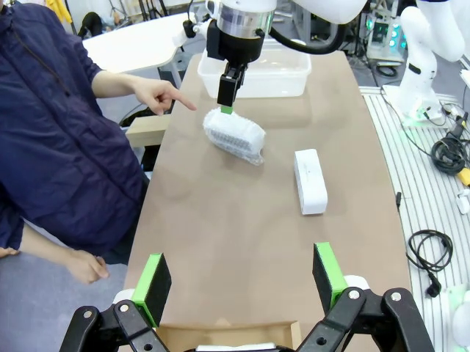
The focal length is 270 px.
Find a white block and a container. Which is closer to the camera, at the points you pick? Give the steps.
White block: at (311, 182), depth ≈ 51.8 cm
Container: at (277, 75), depth ≈ 68.9 cm
Compare the depths: 51.8 < 68.9
Closer: white block
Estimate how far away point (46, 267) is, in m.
1.487
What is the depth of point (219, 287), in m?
0.492
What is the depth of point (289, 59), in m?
0.834
